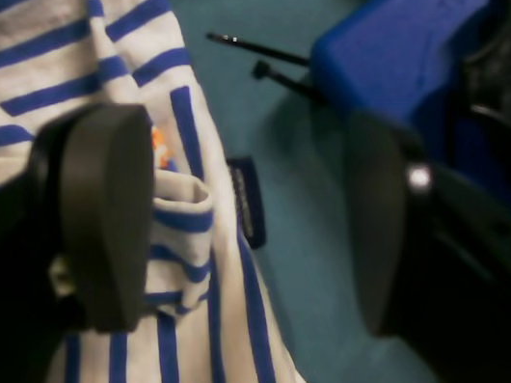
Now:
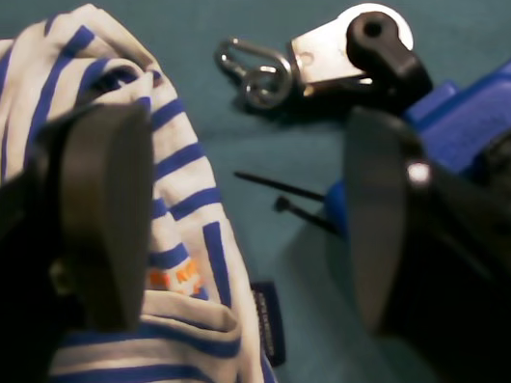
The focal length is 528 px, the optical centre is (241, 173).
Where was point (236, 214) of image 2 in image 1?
[209, 81]
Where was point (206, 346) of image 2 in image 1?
[176, 221]
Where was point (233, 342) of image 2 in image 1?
[205, 215]
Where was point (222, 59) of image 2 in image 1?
out of view
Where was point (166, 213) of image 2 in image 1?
[126, 75]
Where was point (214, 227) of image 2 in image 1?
[183, 92]
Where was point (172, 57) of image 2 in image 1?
out of view
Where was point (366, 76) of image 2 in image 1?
out of view
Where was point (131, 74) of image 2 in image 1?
out of view
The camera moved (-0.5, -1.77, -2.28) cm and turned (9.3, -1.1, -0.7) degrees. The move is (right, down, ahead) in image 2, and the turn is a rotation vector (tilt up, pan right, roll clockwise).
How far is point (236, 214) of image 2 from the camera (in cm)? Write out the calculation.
In image 1: (209, 81)
Lens distortion: small
Corrected for the turn = (209, 81) rotated by (-9.3, 1.1, 0.7) degrees = (220, 167)
Disparity in y = 167 - 214 = -47 px
Pixels from centre = 167 - 173 = -6 px
Depth = (focal length * move down - pixels from centre * move ahead) / disparity = (528 * (-1.77) - (-6) * (-2.28)) / (-47) = (-934.56 - 13.68) / (-47) = -948.24 / (-47) = 20.2 cm
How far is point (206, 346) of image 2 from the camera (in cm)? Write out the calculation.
In image 1: (176, 221)
Lens distortion: small
Corrected for the turn = (176, 221) rotated by (-9.3, 1.1, 0.7) degrees = (183, 309)
Disparity in y = 309 - 346 = -37 px
Pixels from centre = 309 - 173 = 136 px
Depth = (focal length * move down - pixels from centre * move ahead) / disparity = (528 * (-1.77) - 136 * (-2.28)) / (-37) = (-934.56 - (-310.08)) / (-37) = -624.48 / (-37) = 16.9 cm
